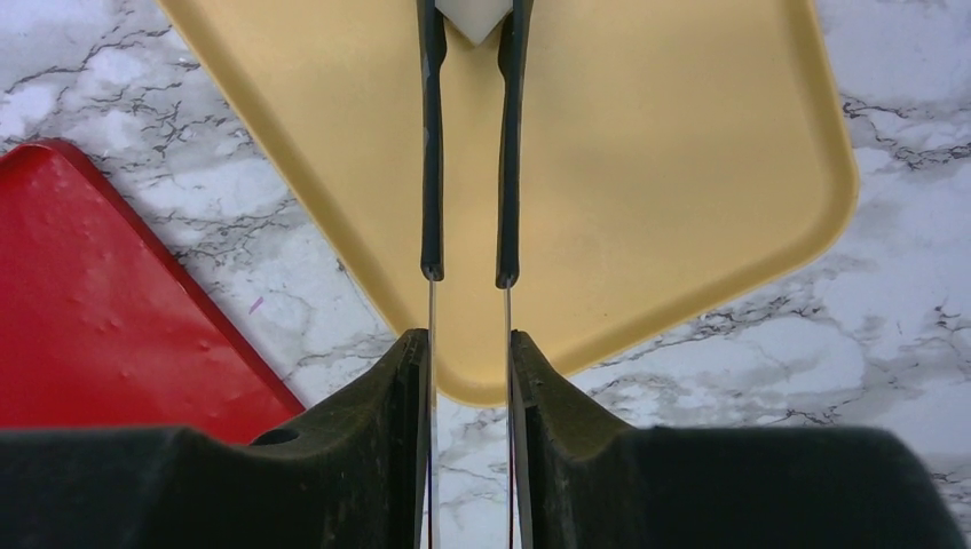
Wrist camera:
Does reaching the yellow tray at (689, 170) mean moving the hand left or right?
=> From what I can see, right.
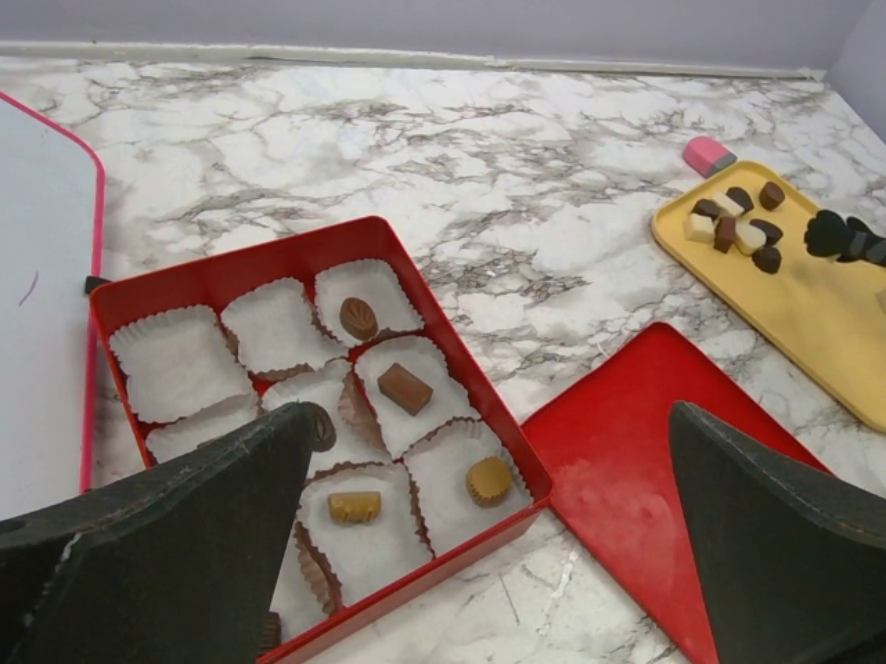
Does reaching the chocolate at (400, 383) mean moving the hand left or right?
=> From what I can see, left.
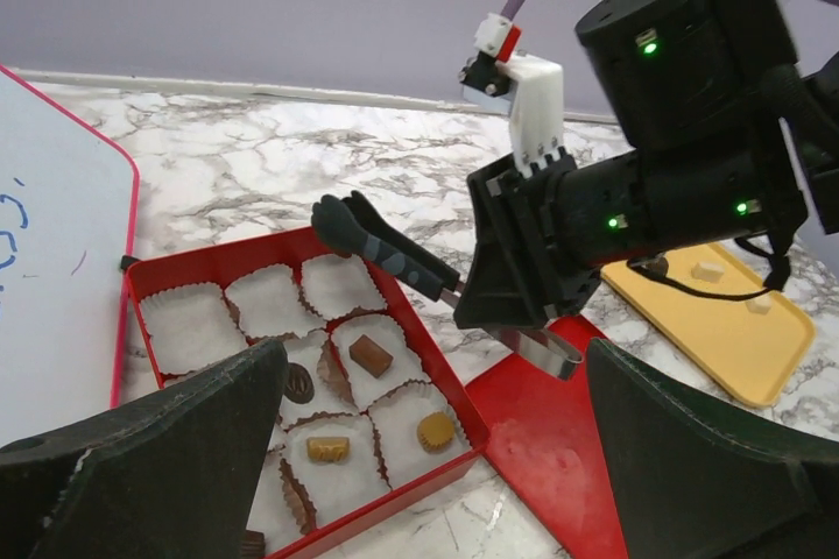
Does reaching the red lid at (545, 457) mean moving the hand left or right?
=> From what I can see, right.
